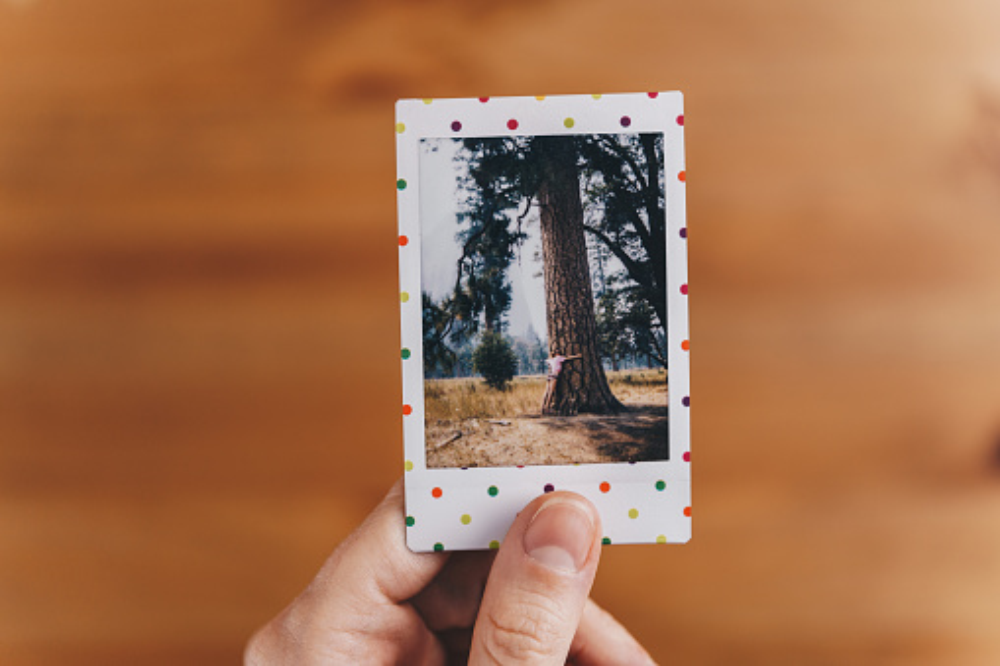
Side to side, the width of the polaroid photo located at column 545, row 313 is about 5.4 cm.
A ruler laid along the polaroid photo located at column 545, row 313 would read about 8.6 cm.
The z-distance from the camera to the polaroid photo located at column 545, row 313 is 17.4 cm.
